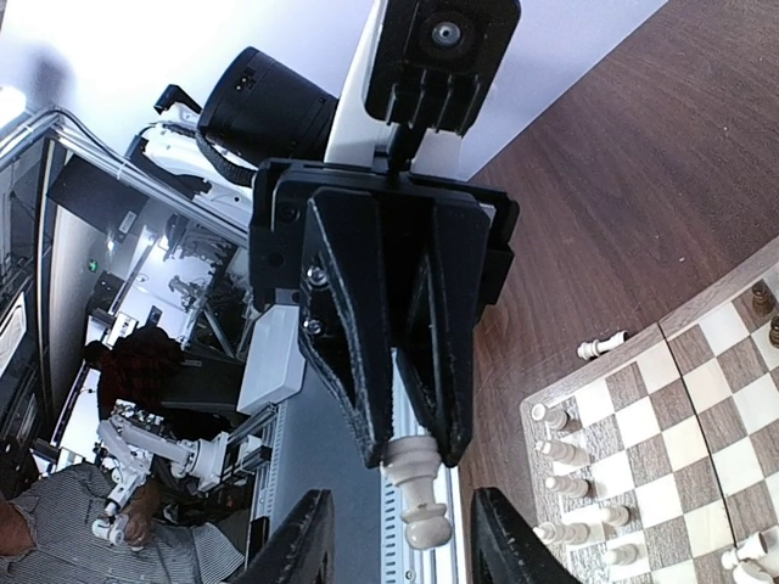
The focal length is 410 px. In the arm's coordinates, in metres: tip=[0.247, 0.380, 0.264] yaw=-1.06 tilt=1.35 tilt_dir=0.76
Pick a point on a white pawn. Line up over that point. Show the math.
White pawn: pixel (555, 419)
Where the gripper would land: (664, 540)
Offset right in the picture ≈ -0.053 m
Offset up in the picture ≈ 0.119 m
Picture right, in the arm's axes = (cos(yaw), sin(yaw)) = (cos(-1.06), sin(-1.06)) = (0.489, -0.872)
Picture up, in the arm's axes = (-sin(yaw), cos(yaw)) = (0.872, 0.489)
Move = offset right · picture right + offset up · picture up = -0.053 · (0.489, -0.872) + 0.119 · (0.872, 0.489) = (0.078, 0.104) m
Goal = tip + move = (0.247, 0.380) + (0.078, 0.104) = (0.325, 0.484) m
Distance to move = √(0.078² + 0.104²) = 0.130 m
Lined up before moving (within 0.02 m)? 0.130 ≥ 0.02, so no
